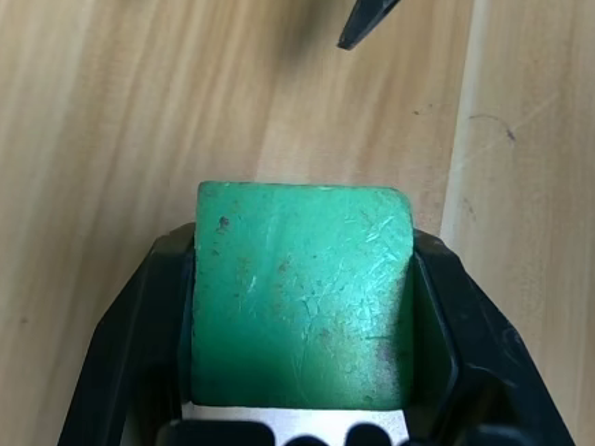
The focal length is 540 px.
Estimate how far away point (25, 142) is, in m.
0.214
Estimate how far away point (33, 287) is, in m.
0.204
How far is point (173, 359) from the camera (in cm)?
7.7
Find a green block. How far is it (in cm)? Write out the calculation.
Position in the image: (304, 287)
Opposite edges: (300, 408), (308, 187)
Apparent span = sqrt((308 - 300)^2 + (408 - 187)^2) = 221 px
Actual span ≈ 3.9 cm
Depth = focal length * actual span / apparent span = 540 * 3.9 / 221 = 9.5 cm
